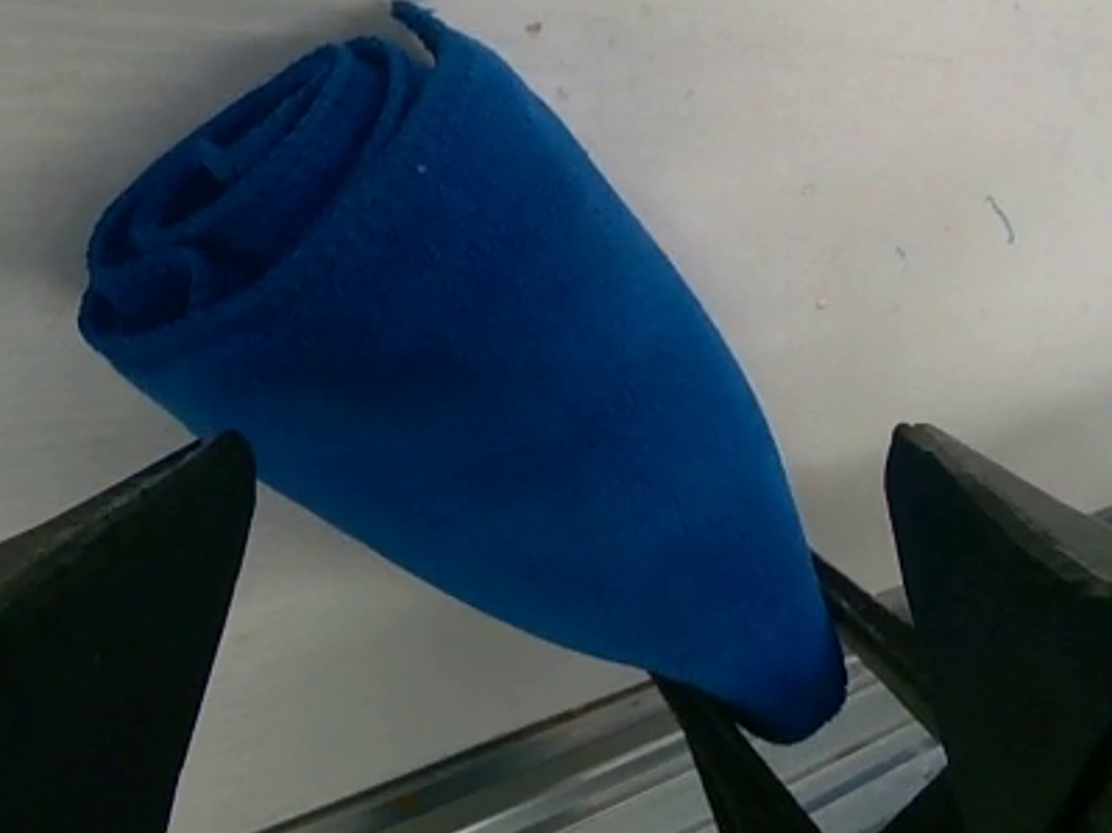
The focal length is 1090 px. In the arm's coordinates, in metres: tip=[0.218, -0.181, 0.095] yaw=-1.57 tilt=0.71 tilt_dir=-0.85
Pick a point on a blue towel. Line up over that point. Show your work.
Blue towel: pixel (380, 277)
Where the gripper would land: (472, 350)
Gap right in the image: about -0.012 m
Gap up in the image: about 0.014 m
Image right, in the arm's axes = (cos(yaw), sin(yaw)) = (cos(-1.57), sin(-1.57)) = (0.001, -1.000)
Image up, in the arm's axes = (-sin(yaw), cos(yaw)) = (1.000, 0.001)
Move = gap right * image right + gap up * image up = -0.012 * (0.001, -1.000) + 0.014 * (1.000, 0.001) = (0.014, 0.012) m
Goal = tip + move = (0.218, -0.181) + (0.014, 0.012) = (0.232, -0.169) m
Distance to move = sqrt(0.014^2 + 0.012^2) = 0.018 m
Lined up to begin with (within 0.02 m)? 0.018 < 0.02, so yes
